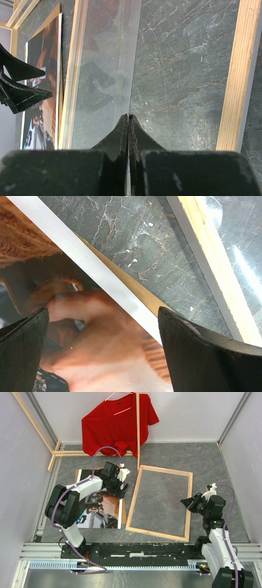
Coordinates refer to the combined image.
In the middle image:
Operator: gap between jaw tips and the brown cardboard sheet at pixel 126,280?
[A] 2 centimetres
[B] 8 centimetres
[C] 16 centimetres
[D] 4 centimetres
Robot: D
